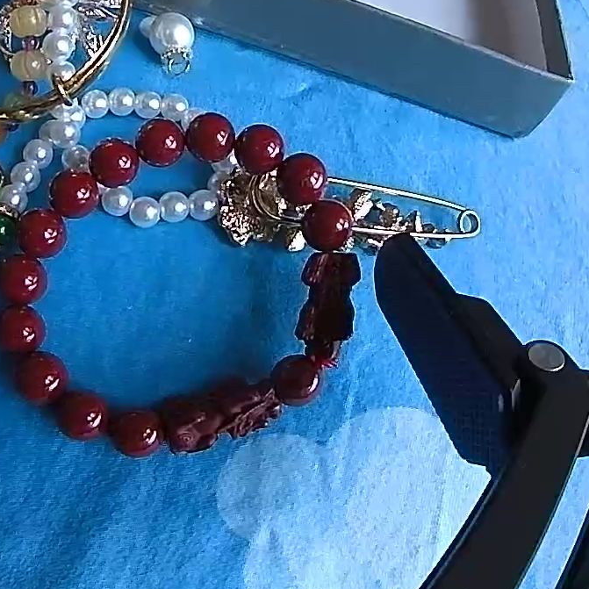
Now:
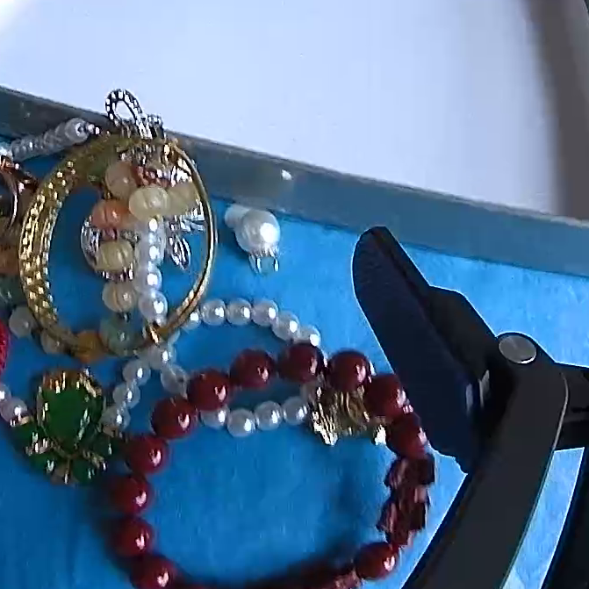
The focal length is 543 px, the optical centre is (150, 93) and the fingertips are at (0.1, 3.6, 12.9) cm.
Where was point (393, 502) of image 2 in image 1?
[313, 303]
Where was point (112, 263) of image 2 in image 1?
[25, 27]
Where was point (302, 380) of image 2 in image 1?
[212, 159]
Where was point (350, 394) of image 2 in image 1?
[262, 182]
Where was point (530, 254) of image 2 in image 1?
[447, 93]
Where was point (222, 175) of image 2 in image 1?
out of view
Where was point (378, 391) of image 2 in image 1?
[294, 173]
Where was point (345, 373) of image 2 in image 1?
[257, 149]
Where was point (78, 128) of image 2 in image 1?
out of view
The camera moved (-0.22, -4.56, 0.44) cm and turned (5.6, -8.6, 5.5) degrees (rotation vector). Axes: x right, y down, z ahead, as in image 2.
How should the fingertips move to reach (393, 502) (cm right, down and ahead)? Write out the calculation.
Same point in image 1: (313, 303)
Lens distortion: too large to triangulate
Depth: about 9.4 cm
Right of the camera: about 5.9 cm
Down from the camera: about 10.0 cm
From the fingertips = (right, down, depth) - fingertips = (5.9, 10.0, 9.4) - (0.1, 3.6, 12.9) = (5.8, 6.4, -3.5) cm
Between the fingers? no
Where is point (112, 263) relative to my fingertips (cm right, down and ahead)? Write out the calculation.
Same point in image 1: (25, 27)
Lens distortion: small
Corrected for the turn = (25, 27) rotated by (-5.6, 8.6, -5.5) degrees = (106, 89)
Shift in y = 89 - 263 = -174 px
Pixels from centre = 89 - 93 = -4 px
Depth = (focal length * move down - pixels from centre * move ahead) / shift = (543 * (-4.56) - (-4) * 0.44) / (-174) = (-2476.08 - (-1.76)) / (-174) = -2474.32 / (-174) = 14.2 cm
Right of the camera = (x - centre x) * depth / focal length = (112 - 150) * 14.2 / 543 = -1.0 cm
Down from the camera = (y - centre y) * depth / focal length = (263 - 93) * 14.2 / 543 = 4.4 cm
From the fingertips = (right, down, depth) - fingertips = (-1.0, 4.4, 14.2) - (0.1, 3.6, 12.9) = (-1.1, 0.8, 1.3) cm
Between the fingers? maybe
